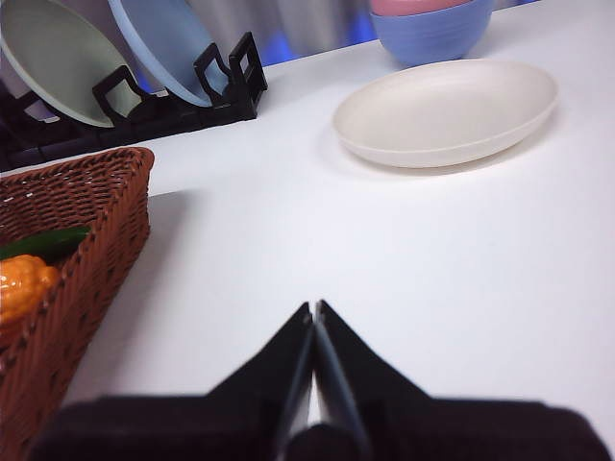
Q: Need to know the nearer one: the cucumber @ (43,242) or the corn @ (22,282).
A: the corn
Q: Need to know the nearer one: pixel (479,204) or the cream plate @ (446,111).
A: pixel (479,204)
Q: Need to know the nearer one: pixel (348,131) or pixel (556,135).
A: pixel (556,135)
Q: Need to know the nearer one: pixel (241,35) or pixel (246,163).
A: pixel (246,163)
